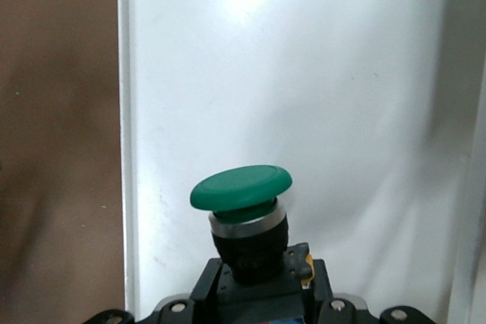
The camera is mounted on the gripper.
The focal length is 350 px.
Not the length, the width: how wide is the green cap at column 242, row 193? 39 mm
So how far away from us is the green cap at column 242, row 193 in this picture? 129 mm
